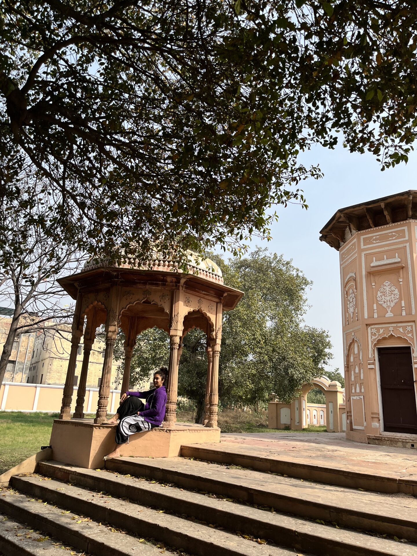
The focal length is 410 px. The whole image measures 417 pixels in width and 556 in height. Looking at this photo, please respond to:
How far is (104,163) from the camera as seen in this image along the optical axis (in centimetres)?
634

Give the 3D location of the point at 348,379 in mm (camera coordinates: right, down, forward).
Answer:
(4719, 3411, 13719)

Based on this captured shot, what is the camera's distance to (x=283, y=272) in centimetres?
2492

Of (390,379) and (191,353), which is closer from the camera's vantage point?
(390,379)

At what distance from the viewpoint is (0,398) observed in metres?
24.7

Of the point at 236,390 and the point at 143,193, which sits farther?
the point at 236,390

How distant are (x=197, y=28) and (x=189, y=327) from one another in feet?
23.9

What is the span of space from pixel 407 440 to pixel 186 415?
14.3m

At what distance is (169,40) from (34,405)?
86.4 feet

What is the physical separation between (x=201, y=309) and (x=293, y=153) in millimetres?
4484

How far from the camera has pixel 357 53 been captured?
3.63 metres

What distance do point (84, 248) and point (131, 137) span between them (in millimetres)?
2174

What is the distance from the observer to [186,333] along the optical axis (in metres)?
10.3

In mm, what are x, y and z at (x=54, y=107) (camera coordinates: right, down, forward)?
(-1940, -2152, 5141)

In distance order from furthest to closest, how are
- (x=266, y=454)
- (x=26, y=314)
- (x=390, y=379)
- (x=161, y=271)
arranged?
1. (x=26, y=314)
2. (x=390, y=379)
3. (x=161, y=271)
4. (x=266, y=454)

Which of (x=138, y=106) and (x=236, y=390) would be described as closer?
(x=138, y=106)

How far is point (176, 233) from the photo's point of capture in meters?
6.69

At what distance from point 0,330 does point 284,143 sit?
122ft

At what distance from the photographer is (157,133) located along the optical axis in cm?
584

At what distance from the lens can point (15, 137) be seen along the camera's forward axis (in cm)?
493

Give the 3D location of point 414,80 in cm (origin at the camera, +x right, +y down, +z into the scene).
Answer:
(193, -185, 381)

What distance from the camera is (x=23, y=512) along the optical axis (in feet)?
17.9

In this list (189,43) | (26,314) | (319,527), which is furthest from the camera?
(26,314)
